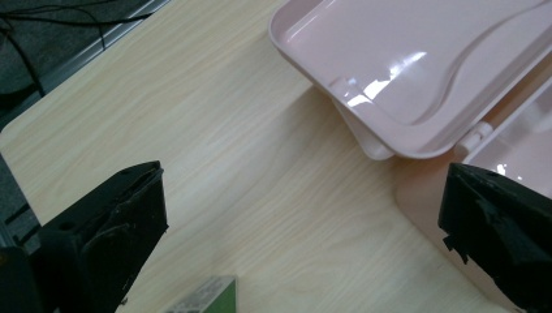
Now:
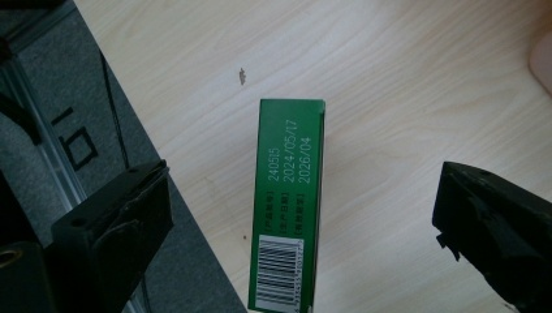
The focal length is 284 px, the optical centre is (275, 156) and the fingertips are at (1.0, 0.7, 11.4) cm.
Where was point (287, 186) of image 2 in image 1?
out of view
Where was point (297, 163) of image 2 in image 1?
out of view
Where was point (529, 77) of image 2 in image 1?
[398, 211]
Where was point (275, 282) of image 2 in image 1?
out of view
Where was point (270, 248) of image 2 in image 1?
out of view
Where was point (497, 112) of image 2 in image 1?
[380, 243]
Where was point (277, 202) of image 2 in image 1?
out of view
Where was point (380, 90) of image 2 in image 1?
[283, 231]
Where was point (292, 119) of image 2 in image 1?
out of view
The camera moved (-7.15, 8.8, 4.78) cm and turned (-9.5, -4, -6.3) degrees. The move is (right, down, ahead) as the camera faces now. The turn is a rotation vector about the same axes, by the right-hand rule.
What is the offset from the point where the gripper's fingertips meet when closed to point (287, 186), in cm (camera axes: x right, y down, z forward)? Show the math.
Match in image 1: out of view, so can't triangulate
Estimated depth ≈ 11.9 cm
Right of the camera = (x - centre x) * depth / focal length = (287 - 275) * 11.9 / 284 = 0.5 cm
Down from the camera = (y - centre y) * depth / focal length = (186 - 156) * 11.9 / 284 = 1.3 cm
Offset = (right, down, depth) - fingertips = (0.5, 1.3, 11.9) - (1.0, 0.7, 11.4) = (-0.5, 0.6, 0.5) cm
Between the fingers? yes
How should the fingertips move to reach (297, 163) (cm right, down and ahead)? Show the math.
Match in image 1: out of view, so can't triangulate
Estimated depth ≈ 11.9 cm
Right of the camera = (x - centre x) * depth / focal length = (297 - 275) * 11.9 / 284 = 0.9 cm
Down from the camera = (y - centre y) * depth / focal length = (163 - 156) * 11.9 / 284 = 0.3 cm
Offset = (right, down, depth) - fingertips = (0.9, 0.3, 11.9) - (1.0, 0.7, 11.4) = (-0.1, -0.4, 0.5) cm
Between the fingers? maybe
